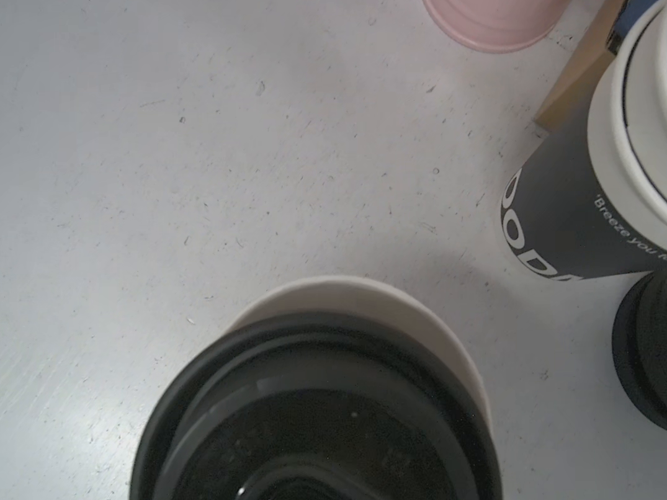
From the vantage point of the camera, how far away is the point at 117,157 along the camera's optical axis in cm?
23.1

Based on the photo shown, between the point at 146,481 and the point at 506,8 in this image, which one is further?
the point at 506,8

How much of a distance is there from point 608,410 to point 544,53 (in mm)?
198

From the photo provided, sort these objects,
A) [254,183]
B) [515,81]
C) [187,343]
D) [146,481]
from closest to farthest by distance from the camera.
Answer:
[146,481]
[187,343]
[254,183]
[515,81]

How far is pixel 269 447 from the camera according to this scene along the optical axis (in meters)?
0.082

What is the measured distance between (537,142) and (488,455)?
0.217m

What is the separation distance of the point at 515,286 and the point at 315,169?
0.128m

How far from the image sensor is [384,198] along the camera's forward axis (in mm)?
249

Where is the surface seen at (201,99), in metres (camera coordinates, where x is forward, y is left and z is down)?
(0.246, 0.078, -0.081)

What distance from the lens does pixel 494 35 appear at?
26.7 cm

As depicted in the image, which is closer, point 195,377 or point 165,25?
point 195,377

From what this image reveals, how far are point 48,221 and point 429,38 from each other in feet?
0.805

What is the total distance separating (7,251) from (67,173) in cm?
5.2

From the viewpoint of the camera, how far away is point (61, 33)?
244 millimetres

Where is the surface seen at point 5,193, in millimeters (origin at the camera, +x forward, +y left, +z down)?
(217, 186, -30)

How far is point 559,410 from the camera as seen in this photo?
237 millimetres

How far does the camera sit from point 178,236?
0.742 ft

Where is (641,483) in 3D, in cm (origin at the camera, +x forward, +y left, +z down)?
(23.5, -16.2, 11.8)

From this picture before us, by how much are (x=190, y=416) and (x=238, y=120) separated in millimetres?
194

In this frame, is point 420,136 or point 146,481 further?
point 420,136

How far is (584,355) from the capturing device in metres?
0.246

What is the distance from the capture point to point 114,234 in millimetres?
221

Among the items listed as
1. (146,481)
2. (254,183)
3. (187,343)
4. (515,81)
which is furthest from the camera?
(515,81)
